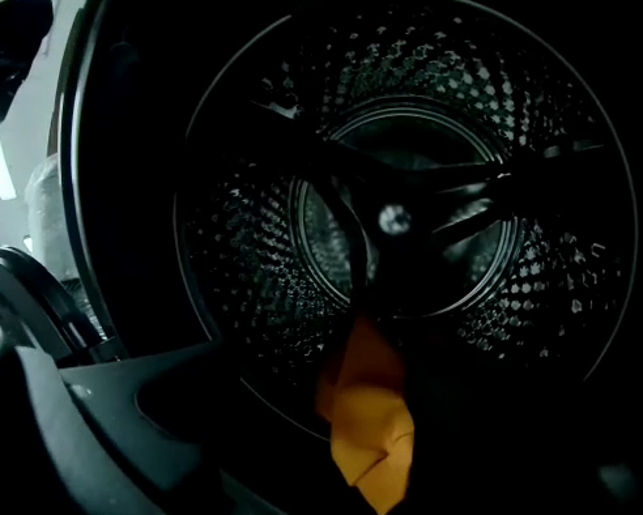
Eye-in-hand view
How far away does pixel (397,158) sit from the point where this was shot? 37.2 cm
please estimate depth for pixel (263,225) 42.4 cm
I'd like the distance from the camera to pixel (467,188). 33.1 cm
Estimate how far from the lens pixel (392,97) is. 31.8 cm
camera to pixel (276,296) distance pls 43.0 cm
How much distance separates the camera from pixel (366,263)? 45.4 cm
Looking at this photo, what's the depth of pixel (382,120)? 36.5 cm
